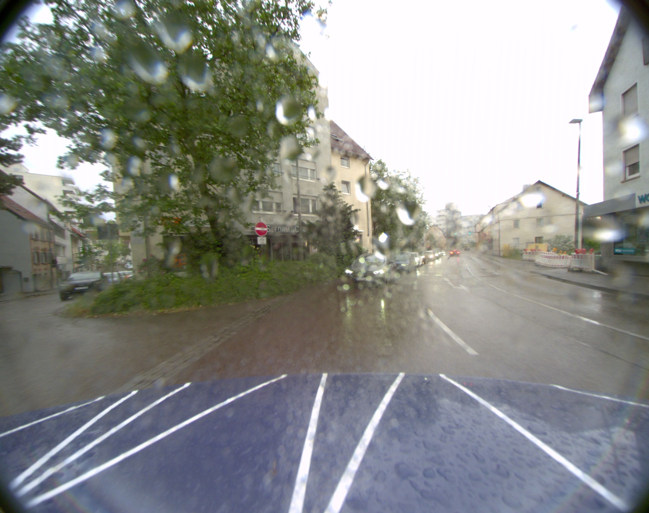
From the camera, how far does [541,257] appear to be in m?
21.1

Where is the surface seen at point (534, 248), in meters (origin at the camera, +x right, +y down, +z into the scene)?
(23.75, -1.16, 25.89)

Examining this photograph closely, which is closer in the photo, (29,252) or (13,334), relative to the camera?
(13,334)

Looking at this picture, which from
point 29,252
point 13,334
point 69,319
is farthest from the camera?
point 29,252

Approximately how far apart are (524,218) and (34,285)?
2461 inches

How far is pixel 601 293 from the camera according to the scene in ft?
28.0

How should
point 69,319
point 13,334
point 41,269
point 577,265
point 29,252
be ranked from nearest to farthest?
1. point 13,334
2. point 69,319
3. point 577,265
4. point 29,252
5. point 41,269

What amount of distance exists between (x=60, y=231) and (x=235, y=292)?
42.2 m

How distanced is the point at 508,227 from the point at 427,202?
1390cm

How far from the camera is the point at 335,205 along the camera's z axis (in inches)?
556

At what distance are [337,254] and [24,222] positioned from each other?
30611mm

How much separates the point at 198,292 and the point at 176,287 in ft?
3.05

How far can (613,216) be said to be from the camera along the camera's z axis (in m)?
11.3

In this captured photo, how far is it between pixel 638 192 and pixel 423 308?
12.9 meters

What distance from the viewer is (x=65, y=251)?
36081 millimetres

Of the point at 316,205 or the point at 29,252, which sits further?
the point at 29,252

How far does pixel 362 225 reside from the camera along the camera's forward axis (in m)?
24.0

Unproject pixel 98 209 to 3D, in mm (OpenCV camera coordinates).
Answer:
(-7215, -1565, 7239)

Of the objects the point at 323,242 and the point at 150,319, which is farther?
the point at 323,242

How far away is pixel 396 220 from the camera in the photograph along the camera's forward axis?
3076 cm

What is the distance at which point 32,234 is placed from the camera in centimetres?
2231

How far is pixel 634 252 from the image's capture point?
34.0 ft

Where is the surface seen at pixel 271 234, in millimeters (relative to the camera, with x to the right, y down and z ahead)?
(-3671, -1651, 15347)
